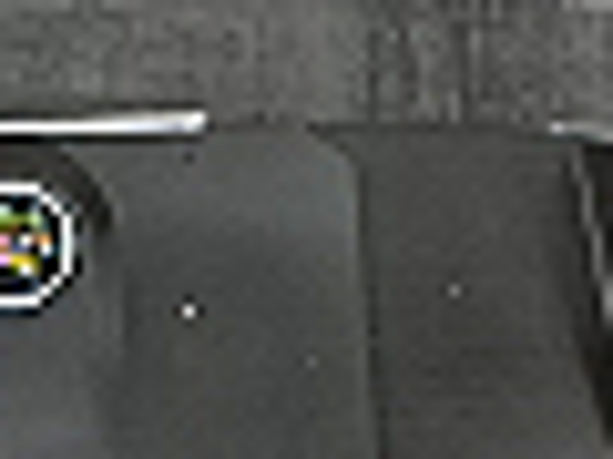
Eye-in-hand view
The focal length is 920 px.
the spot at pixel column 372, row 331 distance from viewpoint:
50.9 cm.
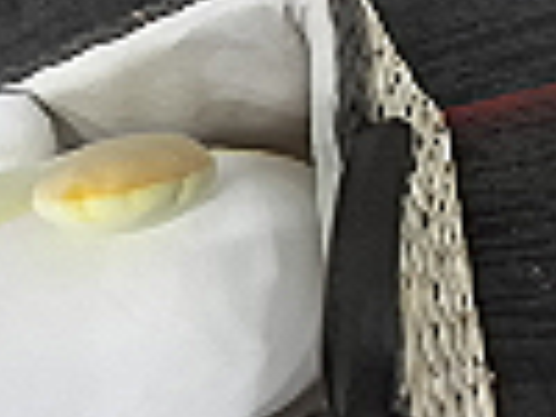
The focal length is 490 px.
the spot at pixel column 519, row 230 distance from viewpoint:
30.0 cm.
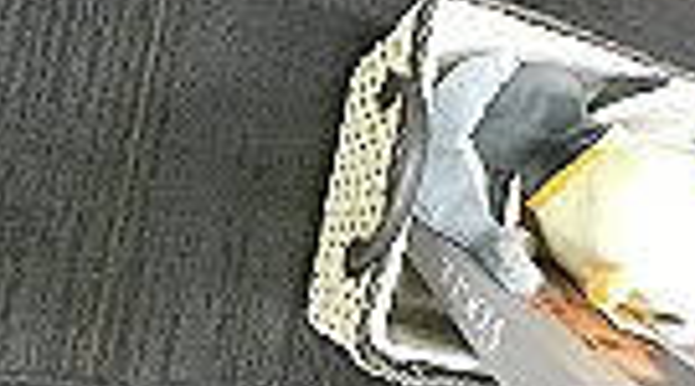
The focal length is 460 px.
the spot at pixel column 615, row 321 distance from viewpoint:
33.8 cm.
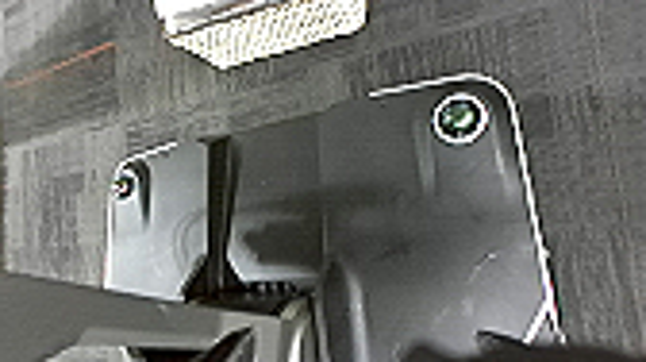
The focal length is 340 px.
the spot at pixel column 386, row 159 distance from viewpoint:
41.5 cm.
